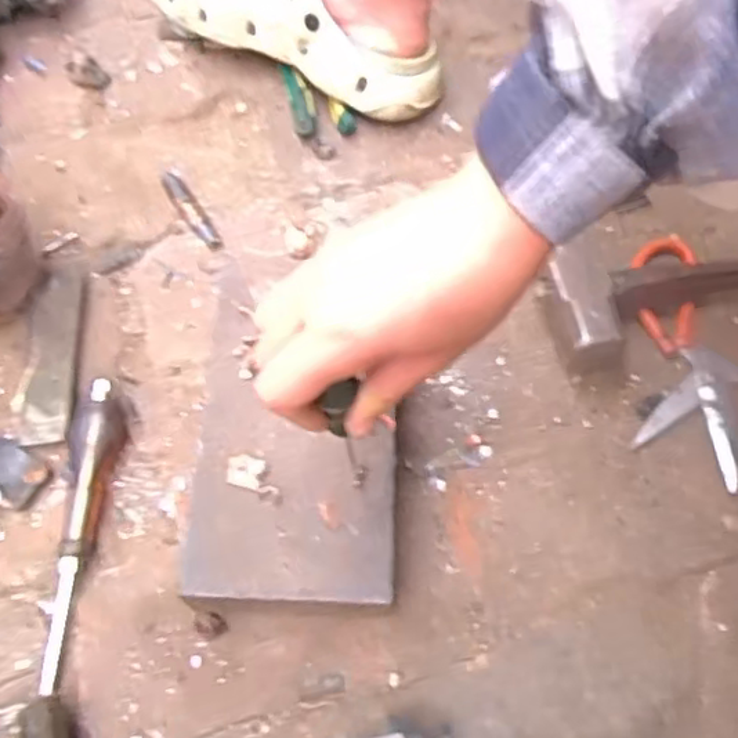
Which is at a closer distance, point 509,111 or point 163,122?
point 509,111

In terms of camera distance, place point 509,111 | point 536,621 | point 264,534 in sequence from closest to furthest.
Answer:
point 509,111, point 264,534, point 536,621

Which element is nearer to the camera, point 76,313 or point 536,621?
point 536,621

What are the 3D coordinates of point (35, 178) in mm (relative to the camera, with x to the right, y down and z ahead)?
(-261, -148, 614)

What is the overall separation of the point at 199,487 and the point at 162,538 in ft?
0.240

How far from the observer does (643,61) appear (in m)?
0.267

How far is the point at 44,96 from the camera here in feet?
2.118

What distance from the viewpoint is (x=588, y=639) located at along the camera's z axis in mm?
493

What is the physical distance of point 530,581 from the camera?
500 mm

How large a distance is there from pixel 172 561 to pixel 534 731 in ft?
0.792

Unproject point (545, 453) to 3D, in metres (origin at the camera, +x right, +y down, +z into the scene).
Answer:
(0.120, 0.058, 0.537)

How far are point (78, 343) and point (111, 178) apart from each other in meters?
0.146

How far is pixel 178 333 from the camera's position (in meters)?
0.566

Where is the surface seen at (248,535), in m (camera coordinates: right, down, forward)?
(-0.069, 0.094, 0.446)

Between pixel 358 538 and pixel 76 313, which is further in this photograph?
pixel 76 313

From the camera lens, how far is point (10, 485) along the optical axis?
0.502 m

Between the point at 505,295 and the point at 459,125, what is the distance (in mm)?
386

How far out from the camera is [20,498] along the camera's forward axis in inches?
19.77

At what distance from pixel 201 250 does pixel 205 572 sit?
0.860ft

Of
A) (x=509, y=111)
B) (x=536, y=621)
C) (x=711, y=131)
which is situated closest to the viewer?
(x=711, y=131)

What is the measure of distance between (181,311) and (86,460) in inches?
5.15

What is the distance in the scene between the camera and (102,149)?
2.048 ft

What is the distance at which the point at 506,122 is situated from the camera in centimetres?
29.7
